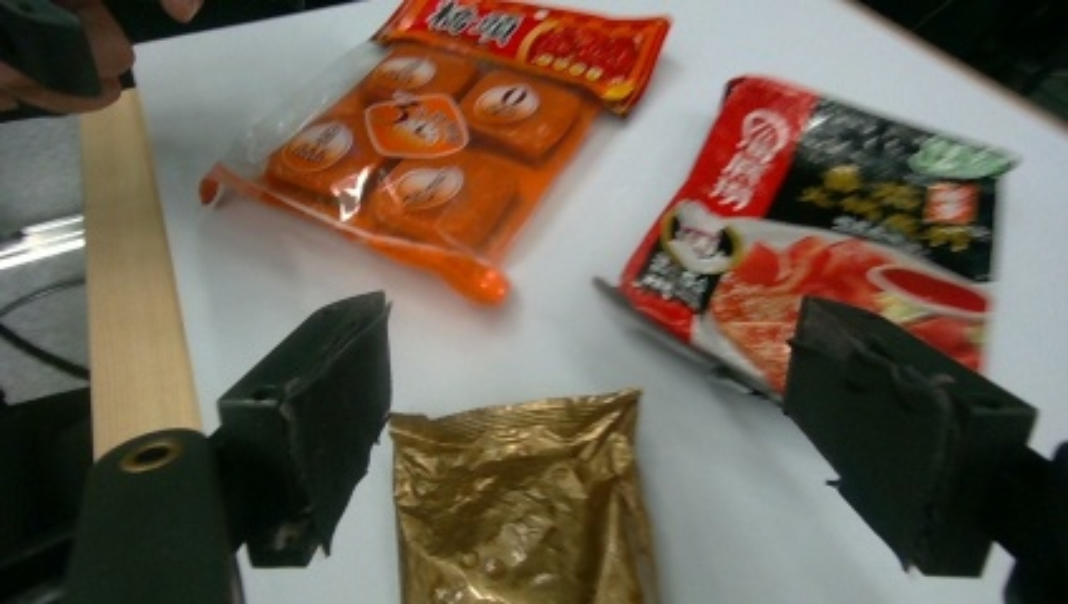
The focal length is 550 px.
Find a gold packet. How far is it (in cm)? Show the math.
Pixel: (517, 486)
Opposite edges: (398, 517), (642, 495)
Apparent size = √((642 − 398)² + (517 − 495)²) = 245 px
Physical size ≈ 8.0 cm
Distance = focal length × physical size / apparent size = 550 × 8.0 / 245 = 18.0 cm
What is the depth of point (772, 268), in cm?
23.6
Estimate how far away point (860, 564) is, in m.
0.191
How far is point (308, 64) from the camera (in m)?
0.364
